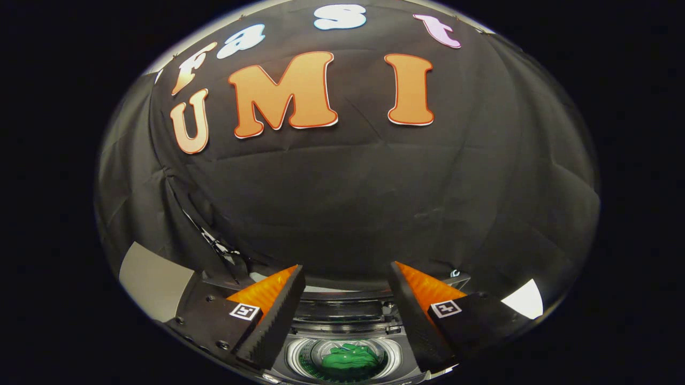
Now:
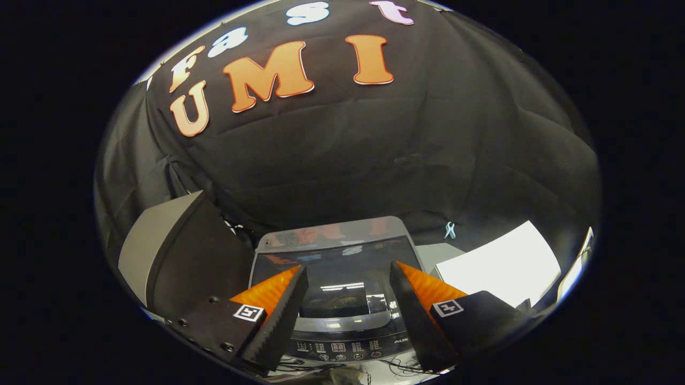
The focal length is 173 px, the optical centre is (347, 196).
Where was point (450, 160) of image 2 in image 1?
[472, 216]
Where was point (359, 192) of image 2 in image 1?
[370, 243]
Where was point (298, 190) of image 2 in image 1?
[304, 235]
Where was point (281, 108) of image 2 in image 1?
[293, 142]
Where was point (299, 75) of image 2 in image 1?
[321, 100]
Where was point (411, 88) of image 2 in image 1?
[450, 134]
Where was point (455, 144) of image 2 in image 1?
[480, 199]
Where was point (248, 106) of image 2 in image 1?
[254, 132]
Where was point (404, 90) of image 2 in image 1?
[442, 135]
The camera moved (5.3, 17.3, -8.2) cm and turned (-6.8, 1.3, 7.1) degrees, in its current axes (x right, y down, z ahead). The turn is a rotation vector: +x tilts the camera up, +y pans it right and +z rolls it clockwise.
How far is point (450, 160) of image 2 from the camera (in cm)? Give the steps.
Same point in image 1: (472, 216)
Lens distortion: too large to triangulate
Estimated depth ≈ 78.6 cm
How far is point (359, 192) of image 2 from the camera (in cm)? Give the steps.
Same point in image 1: (370, 243)
Lens distortion: too large to triangulate
Estimated depth ≈ 90.4 cm
